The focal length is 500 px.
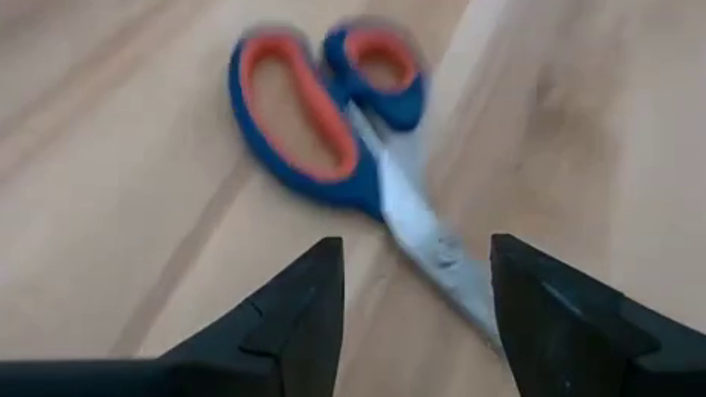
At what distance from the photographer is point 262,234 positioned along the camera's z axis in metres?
0.165

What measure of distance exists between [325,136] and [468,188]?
5.8 cm

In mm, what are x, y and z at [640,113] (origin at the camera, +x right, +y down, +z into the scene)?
(135, -40, 226)

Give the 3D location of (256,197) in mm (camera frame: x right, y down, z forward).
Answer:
(-33, 0, 171)

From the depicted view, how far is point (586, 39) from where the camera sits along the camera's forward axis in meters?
0.246

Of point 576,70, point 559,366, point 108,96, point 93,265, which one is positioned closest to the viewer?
point 559,366

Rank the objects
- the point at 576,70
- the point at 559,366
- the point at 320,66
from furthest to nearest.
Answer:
the point at 576,70, the point at 320,66, the point at 559,366

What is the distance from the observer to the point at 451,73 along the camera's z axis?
0.709ft

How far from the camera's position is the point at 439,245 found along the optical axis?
0.550 ft

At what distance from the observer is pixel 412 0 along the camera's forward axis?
0.771 ft

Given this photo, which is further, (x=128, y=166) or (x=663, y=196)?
(x=663, y=196)

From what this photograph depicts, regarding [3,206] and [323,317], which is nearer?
[323,317]

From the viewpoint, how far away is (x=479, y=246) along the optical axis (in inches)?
6.96

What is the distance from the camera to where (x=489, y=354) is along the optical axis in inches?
6.26

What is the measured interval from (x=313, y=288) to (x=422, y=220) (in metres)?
0.097

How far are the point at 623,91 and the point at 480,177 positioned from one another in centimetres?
10.0

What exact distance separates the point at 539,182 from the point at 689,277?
66 millimetres

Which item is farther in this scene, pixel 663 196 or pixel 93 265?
pixel 663 196

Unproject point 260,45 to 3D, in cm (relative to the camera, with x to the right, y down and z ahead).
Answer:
(-3.6, -6.0, 19.1)

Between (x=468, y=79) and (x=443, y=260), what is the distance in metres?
0.093

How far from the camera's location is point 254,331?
0.214ft

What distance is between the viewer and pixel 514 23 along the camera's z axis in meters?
0.241

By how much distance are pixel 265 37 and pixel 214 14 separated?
0.105 ft
